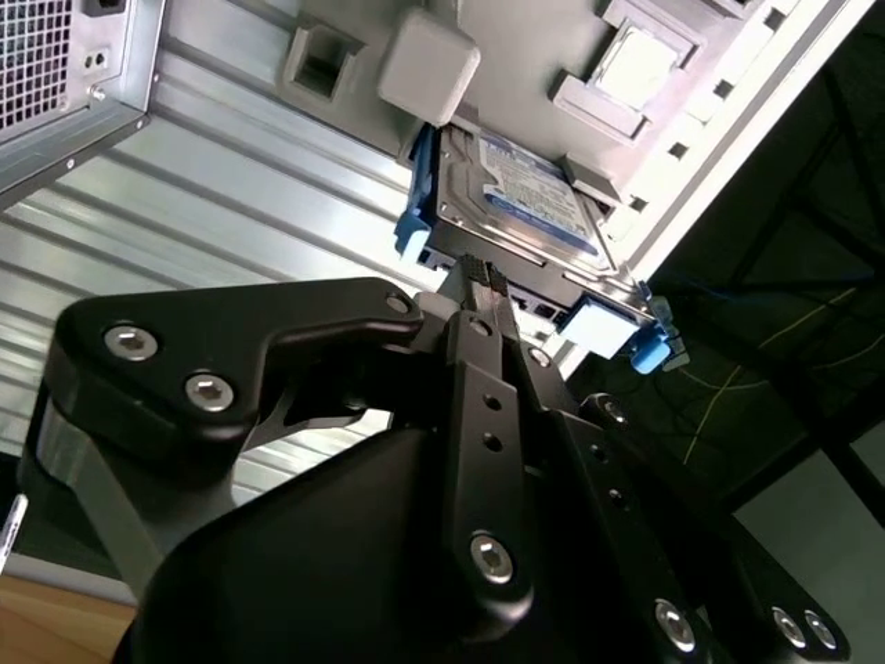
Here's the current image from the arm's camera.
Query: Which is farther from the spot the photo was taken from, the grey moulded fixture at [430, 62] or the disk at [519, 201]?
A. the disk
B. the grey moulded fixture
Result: A. the disk
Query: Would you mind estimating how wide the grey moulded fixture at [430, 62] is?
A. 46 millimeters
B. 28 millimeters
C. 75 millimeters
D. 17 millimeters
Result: B. 28 millimeters
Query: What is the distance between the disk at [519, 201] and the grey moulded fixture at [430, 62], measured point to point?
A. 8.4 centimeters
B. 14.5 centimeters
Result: A. 8.4 centimeters
